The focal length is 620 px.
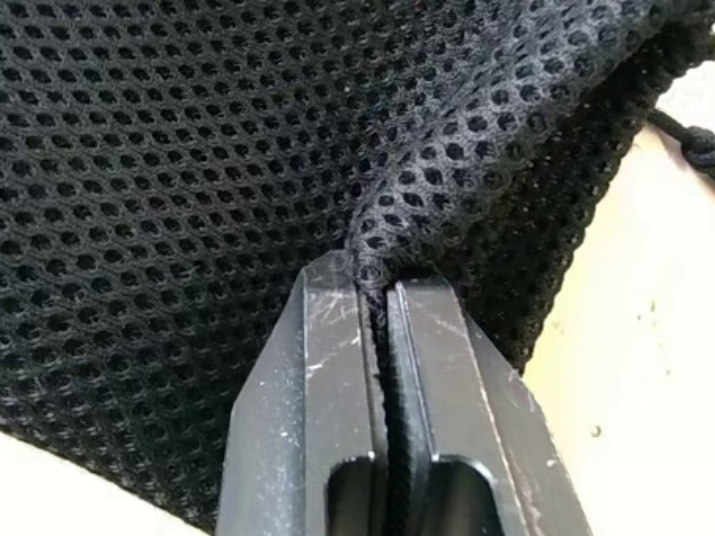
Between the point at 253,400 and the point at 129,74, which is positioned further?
the point at 129,74

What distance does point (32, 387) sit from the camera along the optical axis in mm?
81

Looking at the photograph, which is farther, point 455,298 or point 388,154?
point 388,154

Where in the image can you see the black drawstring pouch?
[165, 127]

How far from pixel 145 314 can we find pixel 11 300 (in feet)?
0.059

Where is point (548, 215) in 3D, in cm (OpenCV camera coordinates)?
(3.2, -0.9, 10.7)

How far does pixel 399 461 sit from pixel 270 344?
19mm

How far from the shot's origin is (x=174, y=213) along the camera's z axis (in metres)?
0.095

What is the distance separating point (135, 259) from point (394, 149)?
0.156 feet

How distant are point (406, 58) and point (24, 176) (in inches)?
2.65

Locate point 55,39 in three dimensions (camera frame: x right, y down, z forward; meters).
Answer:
(-0.049, -0.037, 0.096)

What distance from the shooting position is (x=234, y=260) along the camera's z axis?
9.7 centimetres

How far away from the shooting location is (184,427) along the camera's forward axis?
89 millimetres

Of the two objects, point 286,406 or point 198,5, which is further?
point 198,5

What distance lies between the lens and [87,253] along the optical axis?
8.6 centimetres

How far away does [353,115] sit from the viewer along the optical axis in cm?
11.1

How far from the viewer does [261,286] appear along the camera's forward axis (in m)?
0.100

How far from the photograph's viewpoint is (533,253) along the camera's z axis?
10.8 centimetres
